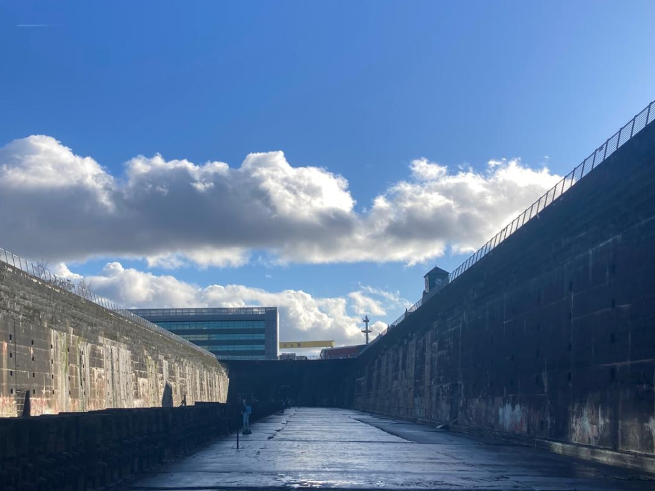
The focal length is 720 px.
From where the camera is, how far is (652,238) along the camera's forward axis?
23.8 m

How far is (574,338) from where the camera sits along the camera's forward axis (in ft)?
96.2

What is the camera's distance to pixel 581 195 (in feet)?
99.3

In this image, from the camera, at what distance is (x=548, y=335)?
107 feet

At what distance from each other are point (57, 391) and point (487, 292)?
88.7 ft

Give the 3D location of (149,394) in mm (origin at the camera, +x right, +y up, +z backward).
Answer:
(-16587, -13841, -66513)

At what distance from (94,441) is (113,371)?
4193 centimetres

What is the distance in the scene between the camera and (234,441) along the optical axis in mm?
32606

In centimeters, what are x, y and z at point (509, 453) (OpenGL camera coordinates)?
(698, -797, -2799)

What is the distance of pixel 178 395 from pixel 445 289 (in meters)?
36.0

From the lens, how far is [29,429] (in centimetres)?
1310

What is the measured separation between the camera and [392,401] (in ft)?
256

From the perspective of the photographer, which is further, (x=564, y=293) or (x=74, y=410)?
(x=74, y=410)

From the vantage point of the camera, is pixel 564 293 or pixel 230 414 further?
pixel 230 414

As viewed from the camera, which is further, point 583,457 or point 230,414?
point 230,414

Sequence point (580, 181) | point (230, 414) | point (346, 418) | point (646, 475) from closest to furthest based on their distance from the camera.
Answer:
point (646, 475), point (580, 181), point (230, 414), point (346, 418)

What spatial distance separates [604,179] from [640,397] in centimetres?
876

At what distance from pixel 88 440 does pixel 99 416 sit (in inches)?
38.3

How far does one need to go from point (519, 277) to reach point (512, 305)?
1684mm

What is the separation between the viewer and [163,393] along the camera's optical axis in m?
72.5

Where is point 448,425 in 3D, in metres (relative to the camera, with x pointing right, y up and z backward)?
(8.12, -12.11, -49.05)

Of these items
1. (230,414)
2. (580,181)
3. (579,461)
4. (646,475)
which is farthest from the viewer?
(230,414)

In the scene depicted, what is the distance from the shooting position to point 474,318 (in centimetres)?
4752
